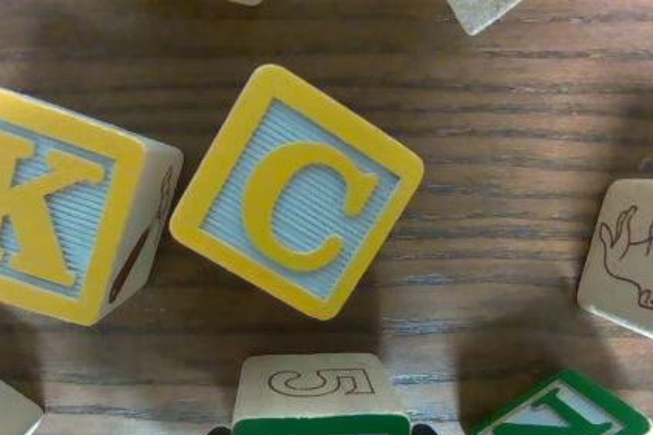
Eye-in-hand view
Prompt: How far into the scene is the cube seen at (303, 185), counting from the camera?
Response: About 75 millimeters

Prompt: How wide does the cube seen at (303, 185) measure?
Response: About 29 millimeters

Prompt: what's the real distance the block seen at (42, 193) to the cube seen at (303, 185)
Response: About 38 millimeters

